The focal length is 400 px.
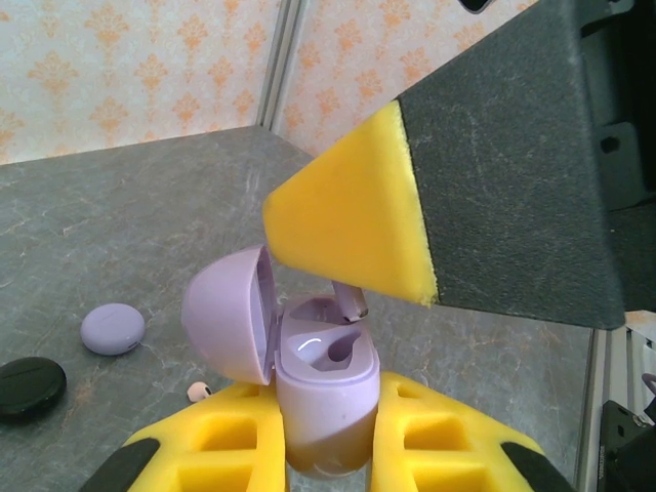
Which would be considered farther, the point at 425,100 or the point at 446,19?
the point at 446,19

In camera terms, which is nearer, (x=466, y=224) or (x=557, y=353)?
(x=466, y=224)

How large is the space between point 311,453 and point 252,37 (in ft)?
2.631

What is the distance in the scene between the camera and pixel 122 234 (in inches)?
18.06

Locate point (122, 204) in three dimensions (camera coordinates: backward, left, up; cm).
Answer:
(-50.1, 25.1, 5.3)

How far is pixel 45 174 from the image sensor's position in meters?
0.503

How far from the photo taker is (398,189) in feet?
0.221

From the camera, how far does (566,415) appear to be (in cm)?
44.1

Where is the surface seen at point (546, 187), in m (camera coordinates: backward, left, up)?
(-0.066, -0.037, 0.010)

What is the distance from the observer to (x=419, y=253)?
0.224 ft

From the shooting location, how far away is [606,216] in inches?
2.61

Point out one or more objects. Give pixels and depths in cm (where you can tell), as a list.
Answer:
- lavender round disc [113, 328]: 33.7 cm
- smooth plastic lavender charging case [326, 395]: 6.8 cm
- tiny pink earbud [200, 390]

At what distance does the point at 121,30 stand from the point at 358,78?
0.393 m

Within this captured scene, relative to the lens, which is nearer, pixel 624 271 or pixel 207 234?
pixel 624 271

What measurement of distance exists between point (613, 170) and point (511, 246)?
2.6 centimetres

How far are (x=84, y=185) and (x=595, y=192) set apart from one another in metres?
0.570

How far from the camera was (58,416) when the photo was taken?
289mm

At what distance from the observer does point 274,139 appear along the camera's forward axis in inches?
31.64
